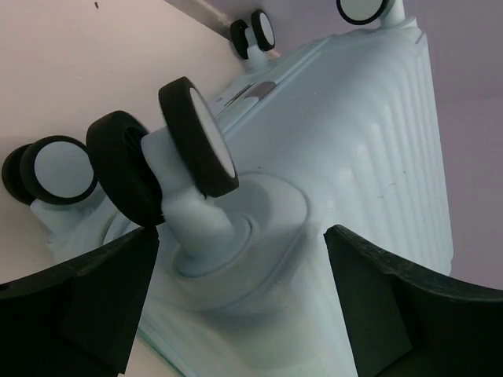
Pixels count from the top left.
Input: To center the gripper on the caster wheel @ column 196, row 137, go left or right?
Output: Left
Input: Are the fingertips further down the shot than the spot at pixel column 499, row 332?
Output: No
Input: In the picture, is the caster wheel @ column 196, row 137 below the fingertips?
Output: No
